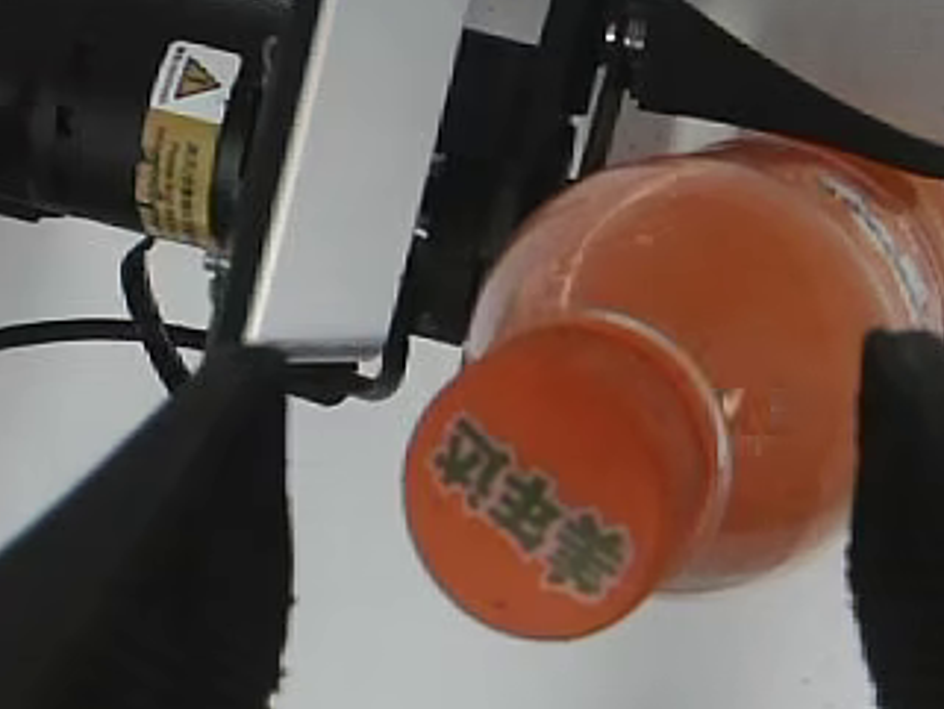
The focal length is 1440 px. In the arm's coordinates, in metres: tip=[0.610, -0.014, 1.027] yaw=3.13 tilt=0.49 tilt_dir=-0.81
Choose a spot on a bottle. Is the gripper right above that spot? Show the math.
Bottle: pixel (645, 428)
Spot straight below the gripper: (817, 251)
Error right in the picture: about -0.010 m
Error up in the picture: about -0.013 m
Picture right, in the arm's axes = (cos(yaw), sin(yaw)) = (cos(3.13), sin(3.13)) = (-1.000, 0.012)
Picture up, in the arm's axes = (-sin(yaw), cos(yaw)) = (-0.012, -1.000)
Move = error right * picture right + error up * picture up = -0.010 * (-1.000, 0.012) + (-0.013) * (-0.012, -1.000) = (0.010, 0.013) m
New position = tip + move = (0.610, -0.014) + (0.010, 0.013) = (0.620, -0.001) m
Length of the move = sqrt(0.010^2 + 0.013^2) = 0.016 m
Lined up (within 0.02 m)? 0.016 < 0.02, so yes
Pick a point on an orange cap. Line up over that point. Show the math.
Orange cap: pixel (566, 457)
Spot straight below the gripper: (817, 251)
Error right in the picture: about -0.018 m
Error up in the picture: about -0.016 m
Picture right, in the arm's axes = (cos(yaw), sin(yaw)) = (cos(3.13), sin(3.13)) = (-1.000, 0.012)
Picture up, in the arm's axes = (-sin(yaw), cos(yaw)) = (-0.012, -1.000)
Move = error right * picture right + error up * picture up = -0.018 * (-1.000, 0.012) + (-0.016) * (-0.012, -1.000) = (0.018, 0.016) m
New position = tip + move = (0.610, -0.014) + (0.018, 0.016) = (0.628, 0.002) m
Length of the move = sqrt(0.018^2 + 0.016^2) = 0.024 m
Lined up before the move (within 0.02 m)? 0.024 >= 0.02, so no
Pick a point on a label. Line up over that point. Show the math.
Label: pixel (174, 183)
Spot straight below the gripper: (817, 251)
Error right in the picture: about -0.167 m
Error up in the picture: about -0.002 m
Picture right, in the arm's axes = (cos(yaw), sin(yaw)) = (cos(3.13), sin(3.13)) = (-1.000, 0.012)
Picture up, in the arm's axes = (-sin(yaw), cos(yaw)) = (-0.012, -1.000)
Move = error right * picture right + error up * picture up = -0.167 * (-1.000, 0.012) + (-0.002) * (-0.012, -1.000) = (0.167, 0.000) m
New position = tip + move = (0.610, -0.014) + (0.167, 0.000) = (0.777, -0.014) m
Length of the move = sqrt(0.167^2 + 0.000^2) = 0.167 m
Lined up before the move (within 0.02 m)? 0.167 >= 0.02, so no
